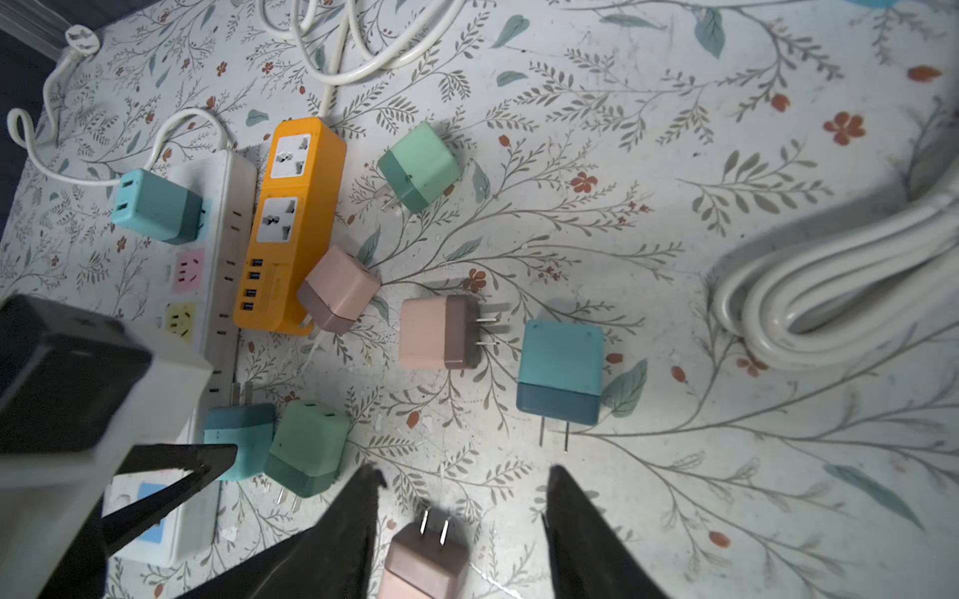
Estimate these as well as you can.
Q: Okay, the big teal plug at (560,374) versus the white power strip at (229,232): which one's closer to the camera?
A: the big teal plug
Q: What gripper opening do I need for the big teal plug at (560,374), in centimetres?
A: 4.0 centimetres
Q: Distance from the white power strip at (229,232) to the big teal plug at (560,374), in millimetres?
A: 286 millimetres
